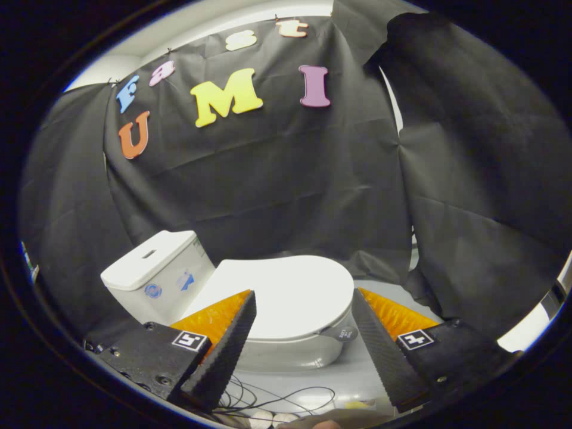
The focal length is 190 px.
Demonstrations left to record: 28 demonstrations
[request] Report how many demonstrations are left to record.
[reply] 28 demonstrations
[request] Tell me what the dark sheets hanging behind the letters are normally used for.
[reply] Sheets like these are normally used to cover things or block off a background.
[request] Work out how far the white tank located at x=158, y=277 is from the camera's viewpoint.
[reply] 40.4 cm.
[request] How far is the surface at x=193, y=181 to the white tank located at x=158, y=277?
[reply] 83.5 cm.
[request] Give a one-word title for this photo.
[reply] Toilet
[request] Which of the two, the surface at x=363, y=229 or the surface at x=382, y=157, is further from the camera?
[reply] The surface at x=363, y=229.
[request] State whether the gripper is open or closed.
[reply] The gripper is open.
